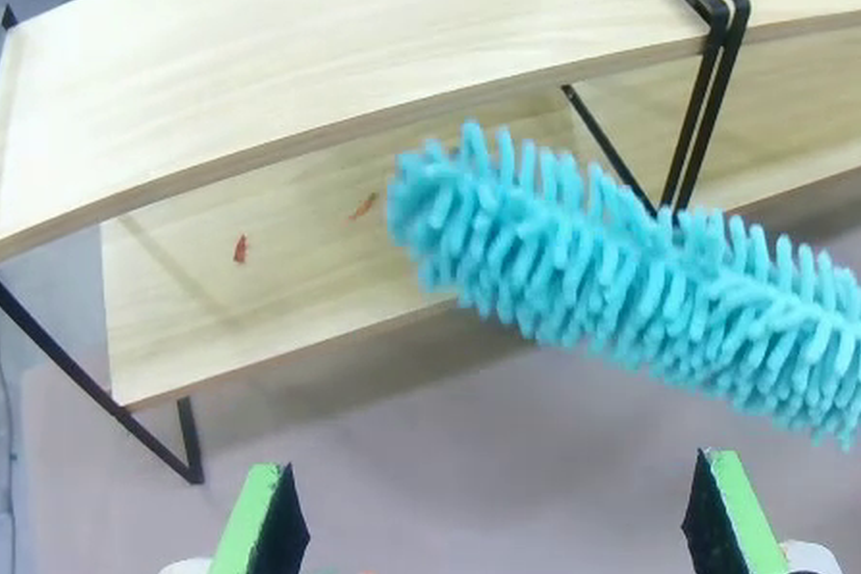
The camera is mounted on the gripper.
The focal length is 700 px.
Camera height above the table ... 566 mm.
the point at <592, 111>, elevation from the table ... 156 mm.
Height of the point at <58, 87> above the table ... 338 mm.
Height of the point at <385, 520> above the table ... 0 mm.
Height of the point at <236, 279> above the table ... 160 mm.
